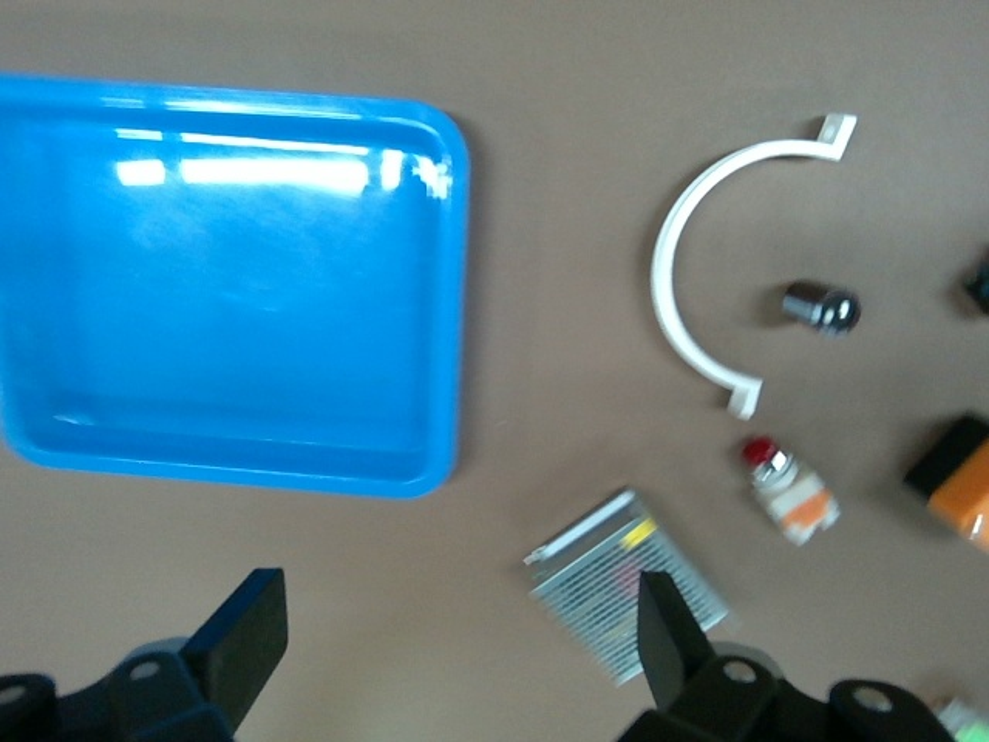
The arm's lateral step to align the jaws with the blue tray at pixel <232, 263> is 6.9 in to the left.
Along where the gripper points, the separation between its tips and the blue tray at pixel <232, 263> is 10.3 in.
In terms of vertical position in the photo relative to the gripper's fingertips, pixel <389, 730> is further down.
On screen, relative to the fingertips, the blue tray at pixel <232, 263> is higher.
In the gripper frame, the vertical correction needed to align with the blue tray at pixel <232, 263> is 4.7 in up.
